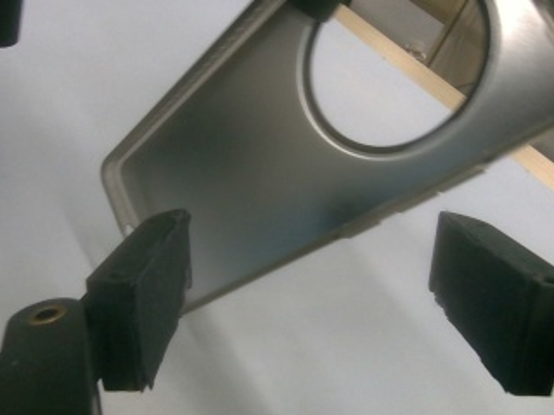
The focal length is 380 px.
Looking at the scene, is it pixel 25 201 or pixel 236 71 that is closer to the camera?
pixel 236 71

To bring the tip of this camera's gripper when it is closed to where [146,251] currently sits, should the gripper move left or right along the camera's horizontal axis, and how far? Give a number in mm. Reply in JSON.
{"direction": "left", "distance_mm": 34}

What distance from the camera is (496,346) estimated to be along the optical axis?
7.3 cm

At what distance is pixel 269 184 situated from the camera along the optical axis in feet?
0.44

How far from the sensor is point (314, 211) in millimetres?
124

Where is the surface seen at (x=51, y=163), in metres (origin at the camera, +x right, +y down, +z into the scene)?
(-0.139, -0.027, 0.229)

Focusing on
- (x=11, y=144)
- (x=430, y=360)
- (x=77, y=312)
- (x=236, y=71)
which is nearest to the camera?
(x=77, y=312)

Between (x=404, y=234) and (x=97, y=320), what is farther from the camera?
(x=404, y=234)

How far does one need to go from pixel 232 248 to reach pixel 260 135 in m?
0.05

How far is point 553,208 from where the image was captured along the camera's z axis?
329 millimetres

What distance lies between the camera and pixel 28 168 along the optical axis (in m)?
0.22

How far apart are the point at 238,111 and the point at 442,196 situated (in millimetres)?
224

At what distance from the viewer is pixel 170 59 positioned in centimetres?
32.8

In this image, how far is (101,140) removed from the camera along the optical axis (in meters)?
0.25

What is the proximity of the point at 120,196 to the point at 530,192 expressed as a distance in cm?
34.1

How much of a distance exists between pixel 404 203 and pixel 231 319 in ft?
0.41

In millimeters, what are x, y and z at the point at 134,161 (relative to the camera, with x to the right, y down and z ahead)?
(-64, -21, 169)

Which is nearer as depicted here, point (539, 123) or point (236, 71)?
point (539, 123)

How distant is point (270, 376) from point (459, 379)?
0.11 metres

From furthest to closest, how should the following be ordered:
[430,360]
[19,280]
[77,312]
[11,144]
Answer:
[11,144]
[430,360]
[19,280]
[77,312]

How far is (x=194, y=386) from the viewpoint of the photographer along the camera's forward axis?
0.17 metres

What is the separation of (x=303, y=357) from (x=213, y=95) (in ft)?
0.44

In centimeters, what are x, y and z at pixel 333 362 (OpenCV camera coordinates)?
(2.9, 8.0, 19.3)

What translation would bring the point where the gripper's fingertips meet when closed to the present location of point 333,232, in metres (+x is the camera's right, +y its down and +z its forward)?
(0.009, -0.001, 0.007)

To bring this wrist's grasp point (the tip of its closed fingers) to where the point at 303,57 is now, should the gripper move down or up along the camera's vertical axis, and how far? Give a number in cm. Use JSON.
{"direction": "up", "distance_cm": 5.7}

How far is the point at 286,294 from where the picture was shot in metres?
0.21

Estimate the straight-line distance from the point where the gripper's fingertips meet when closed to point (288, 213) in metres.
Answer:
0.02
